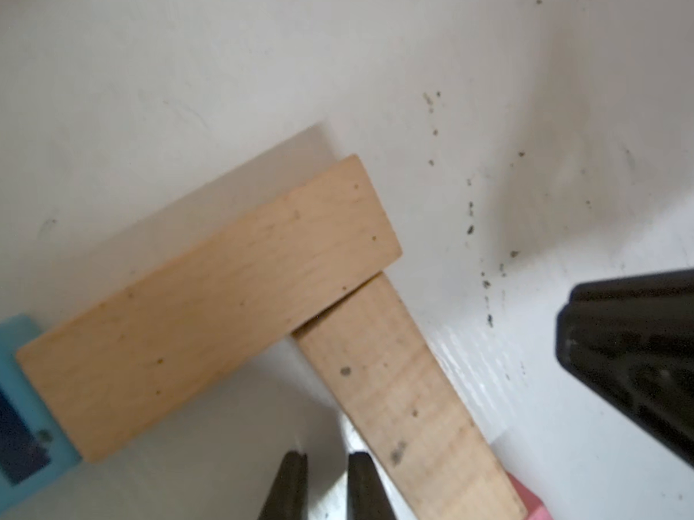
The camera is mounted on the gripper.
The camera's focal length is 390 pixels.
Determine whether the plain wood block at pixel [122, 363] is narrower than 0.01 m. Nope.
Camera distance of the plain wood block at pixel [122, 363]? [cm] 7.2 cm.
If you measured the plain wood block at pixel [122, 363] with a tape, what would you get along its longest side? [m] 0.073 m.
